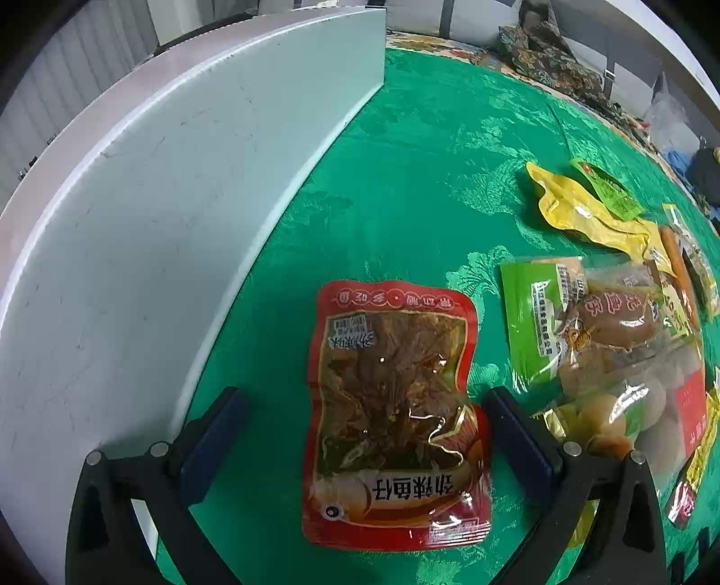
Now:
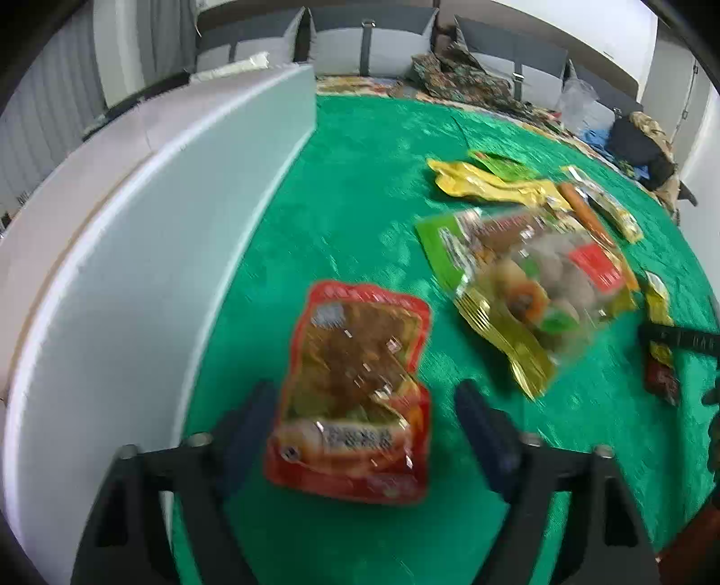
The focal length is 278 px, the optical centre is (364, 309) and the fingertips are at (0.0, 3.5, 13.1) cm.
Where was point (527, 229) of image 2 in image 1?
[637, 317]
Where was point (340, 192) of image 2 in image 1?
[404, 183]
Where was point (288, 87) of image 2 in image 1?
[349, 26]
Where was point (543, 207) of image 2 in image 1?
[648, 266]
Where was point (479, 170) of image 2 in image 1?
[588, 193]
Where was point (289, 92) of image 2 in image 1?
[351, 33]
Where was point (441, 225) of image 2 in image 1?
[536, 280]
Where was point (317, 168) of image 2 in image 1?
[377, 140]
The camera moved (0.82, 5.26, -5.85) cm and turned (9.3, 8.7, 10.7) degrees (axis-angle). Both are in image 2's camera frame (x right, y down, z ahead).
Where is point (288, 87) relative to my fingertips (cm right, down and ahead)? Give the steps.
Same point in image 1: (349, 26)
Lens distortion: too large to triangulate
Depth by eye ≈ 19.2 cm
Right of the camera ≈ -7.2 cm
Down from the camera ≈ -21.0 cm
From the fingertips = (right, down, depth) − fingertips = (-7.2, -21.0, 19.2) − (0.0, 3.5, 13.1) = (-7.2, -24.5, 6.1) cm
Between the fingers? no
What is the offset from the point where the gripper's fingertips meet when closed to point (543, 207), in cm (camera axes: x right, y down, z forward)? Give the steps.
Same point in image 1: (648, 266)
Lens distortion: too large to triangulate
Depth by eye ≈ 21.9 cm
Right of the camera ≈ 17.7 cm
Down from the camera ≈ -10.1 cm
From the fingertips = (right, down, depth) − fingertips = (17.7, -10.1, 21.9) − (0.0, 3.5, 13.1) = (17.7, -13.6, 8.8) cm
Between the fingers? no
